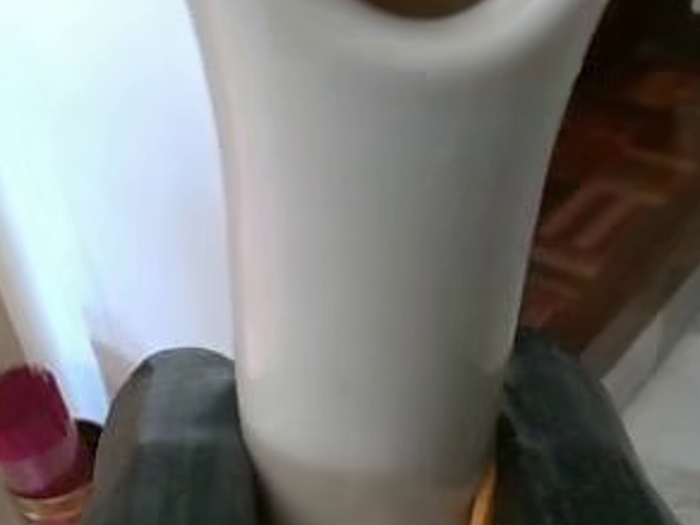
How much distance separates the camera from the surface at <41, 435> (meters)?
I'd estimate 0.816 m.
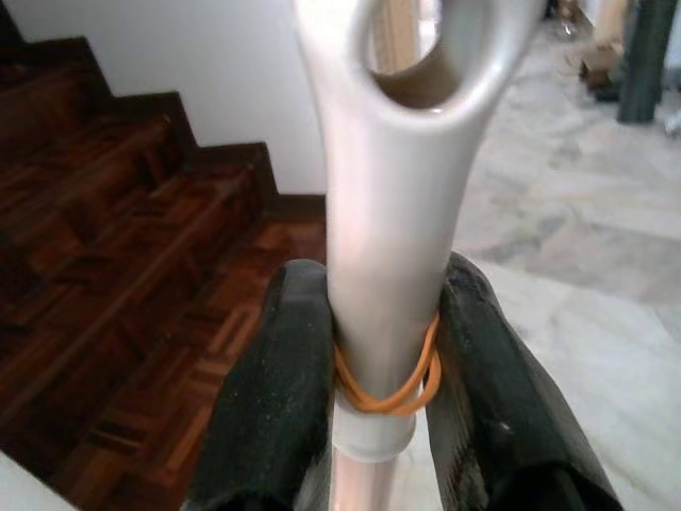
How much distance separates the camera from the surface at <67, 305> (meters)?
I'd estimate 0.863 m.
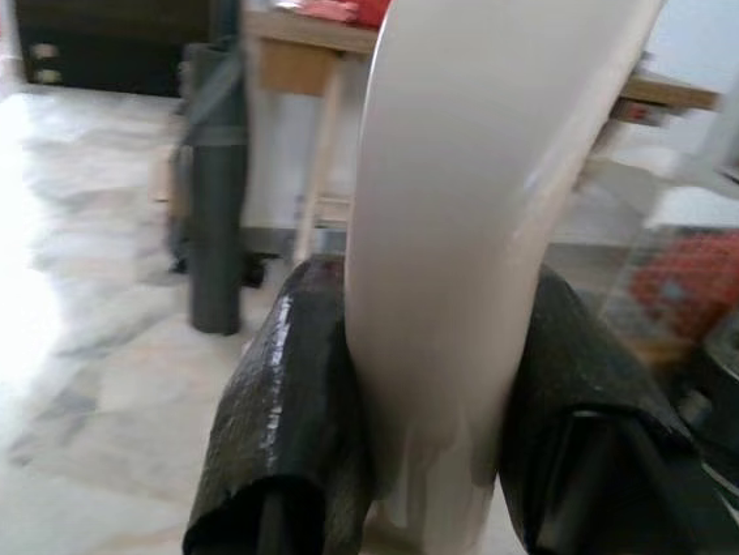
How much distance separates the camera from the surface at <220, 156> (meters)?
I'd estimate 1.025 m.
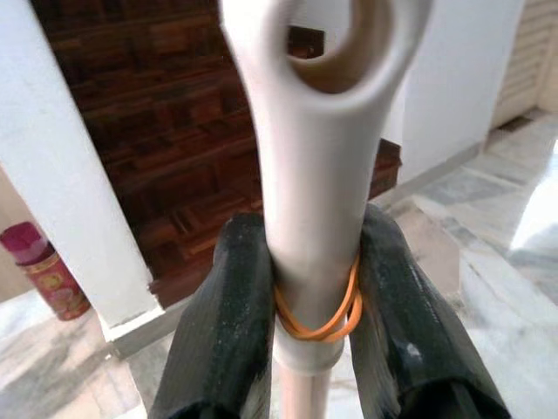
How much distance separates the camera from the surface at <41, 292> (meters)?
I'd estimate 0.995 m.
